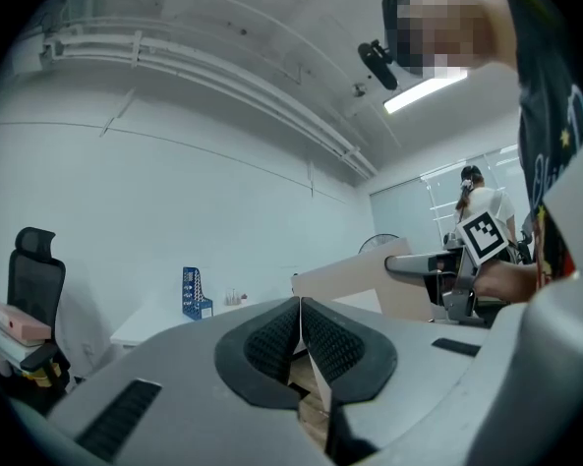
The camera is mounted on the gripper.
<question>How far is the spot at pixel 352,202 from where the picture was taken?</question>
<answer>262.9 cm</answer>
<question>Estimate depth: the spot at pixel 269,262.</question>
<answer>144.0 cm</answer>
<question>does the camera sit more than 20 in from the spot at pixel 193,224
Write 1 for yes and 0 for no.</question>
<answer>1</answer>
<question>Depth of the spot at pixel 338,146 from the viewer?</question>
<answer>186.1 cm</answer>
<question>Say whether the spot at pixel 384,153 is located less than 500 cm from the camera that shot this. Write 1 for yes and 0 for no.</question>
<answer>1</answer>
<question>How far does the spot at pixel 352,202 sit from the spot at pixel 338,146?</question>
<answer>110.8 cm</answer>
